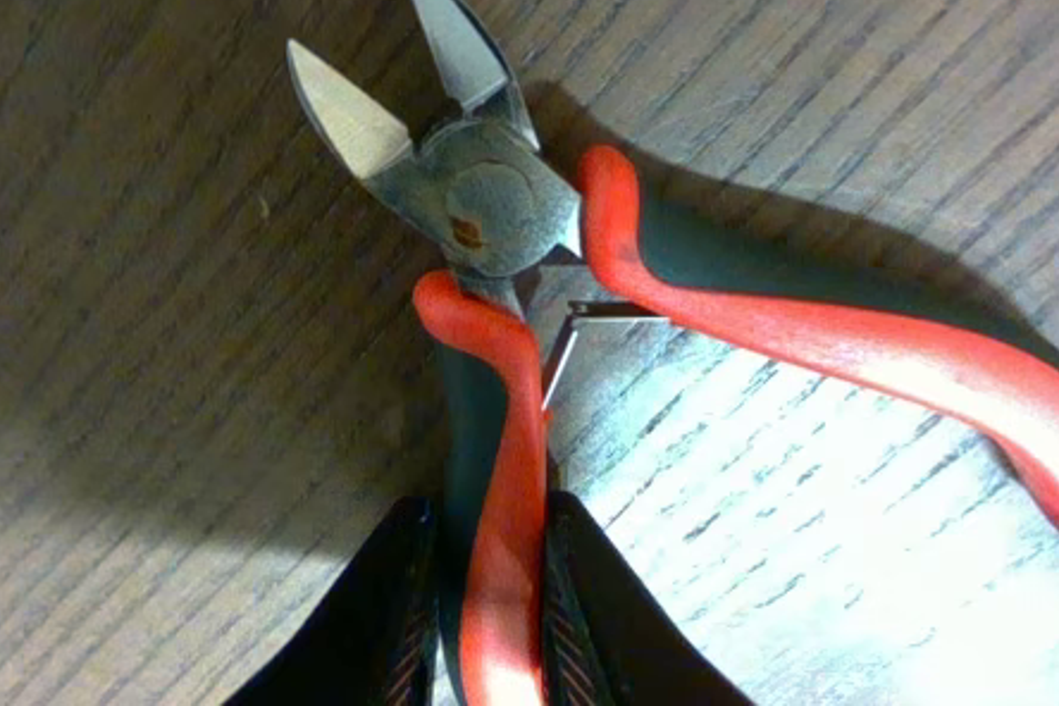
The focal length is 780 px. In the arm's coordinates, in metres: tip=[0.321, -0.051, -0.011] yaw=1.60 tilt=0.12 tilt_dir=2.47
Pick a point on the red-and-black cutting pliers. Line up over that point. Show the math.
Red-and-black cutting pliers: pixel (499, 566)
Where the gripper would land: (473, 557)
Offset right in the image ≈ 0.003 m
Offset up in the image ≈ 0.005 m
Image right, in the arm's axes = (cos(yaw), sin(yaw)) = (cos(1.60), sin(1.60)) = (-0.029, 1.000)
Image up, in the arm's axes = (-sin(yaw), cos(yaw)) = (-1.000, -0.029)
Move = offset right × image right + offset up × image up = 0.003 × (-0.029, 1.000) + 0.005 × (-1.000, -0.029) = (-0.005, 0.003) m
Target = tip + move = (0.321, -0.051) + (-0.005, 0.003) = (0.316, -0.048) m
Length of the move = √((-0.005)² + 0.003²) = 0.006 m
Lined up before the move (within 0.02 m)? 0.006 < 0.02, so yes
